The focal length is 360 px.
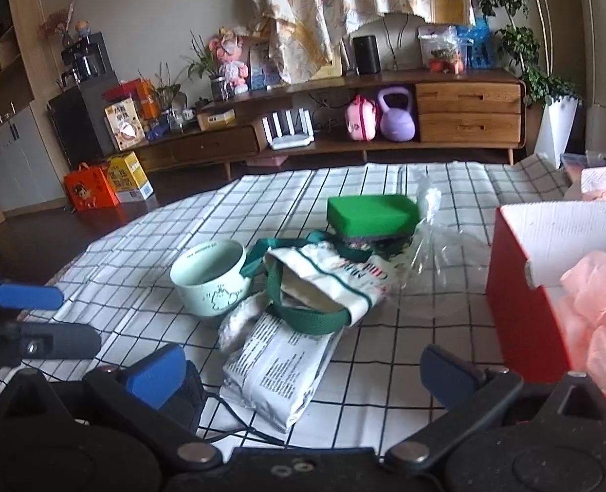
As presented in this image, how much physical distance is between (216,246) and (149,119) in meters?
2.170

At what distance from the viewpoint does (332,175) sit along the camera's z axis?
2.202 feet

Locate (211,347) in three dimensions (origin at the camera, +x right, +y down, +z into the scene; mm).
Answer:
(-98, 108, 369)

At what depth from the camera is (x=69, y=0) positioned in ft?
5.841

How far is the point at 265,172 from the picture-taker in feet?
6.618

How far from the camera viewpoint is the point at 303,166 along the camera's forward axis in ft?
6.437

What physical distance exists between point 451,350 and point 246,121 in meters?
1.735

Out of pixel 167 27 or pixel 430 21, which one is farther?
pixel 167 27

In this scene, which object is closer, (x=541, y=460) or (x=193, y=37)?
(x=541, y=460)

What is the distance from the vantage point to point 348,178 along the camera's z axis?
2.121 feet

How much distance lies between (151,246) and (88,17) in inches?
97.28

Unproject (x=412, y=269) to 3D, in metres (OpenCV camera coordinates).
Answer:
(0.113, 0.024, 0.365)

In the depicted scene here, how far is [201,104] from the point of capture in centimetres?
200.7

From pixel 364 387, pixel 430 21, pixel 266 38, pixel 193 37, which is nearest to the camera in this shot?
pixel 364 387

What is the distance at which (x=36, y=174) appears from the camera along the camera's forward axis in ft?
8.282

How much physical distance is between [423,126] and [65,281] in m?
1.512

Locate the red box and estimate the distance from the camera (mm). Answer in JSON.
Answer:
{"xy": [537, 316], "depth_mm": 208}

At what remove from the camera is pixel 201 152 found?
1967 millimetres
